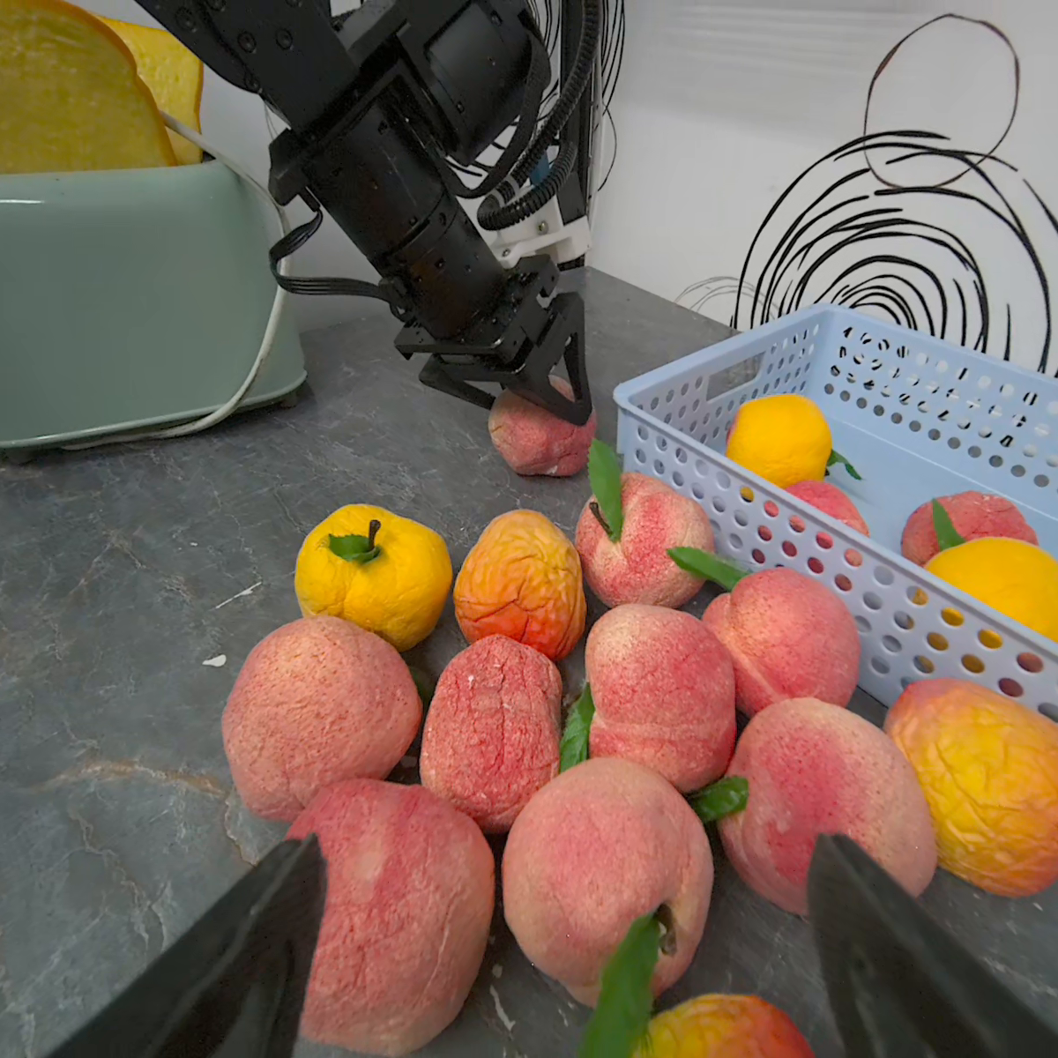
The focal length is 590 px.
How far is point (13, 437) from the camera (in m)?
0.404
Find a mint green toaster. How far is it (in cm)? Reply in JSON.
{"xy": [75, 292], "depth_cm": 37.5}
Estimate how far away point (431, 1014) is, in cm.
16.9
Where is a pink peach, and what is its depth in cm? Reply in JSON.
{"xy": [610, 857], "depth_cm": 17.3}
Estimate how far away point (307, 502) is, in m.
0.401
